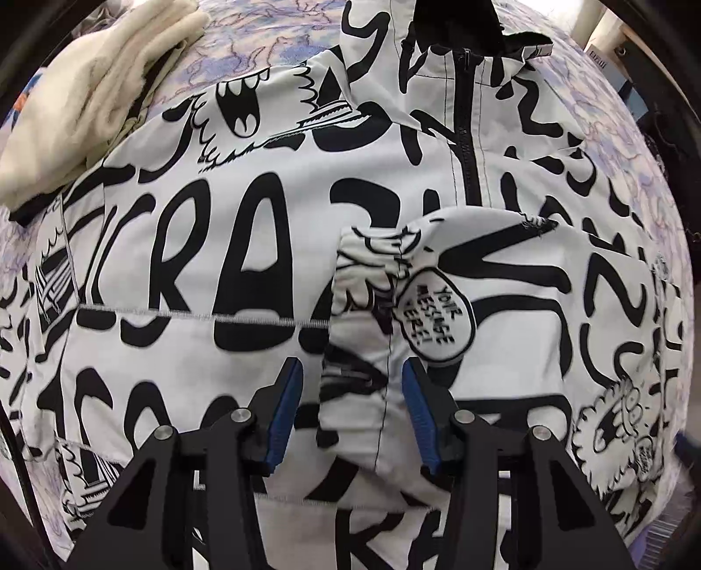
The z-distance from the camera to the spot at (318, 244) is 0.129 m.
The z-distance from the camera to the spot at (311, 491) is 0.103 m.
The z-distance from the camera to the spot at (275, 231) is 0.129 m.
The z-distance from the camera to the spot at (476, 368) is 0.115 m.
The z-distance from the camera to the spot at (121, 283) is 0.120 m.
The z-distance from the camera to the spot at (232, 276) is 0.125 m.
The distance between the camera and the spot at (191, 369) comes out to 0.116 m.
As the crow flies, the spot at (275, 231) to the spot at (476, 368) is 0.119 m.
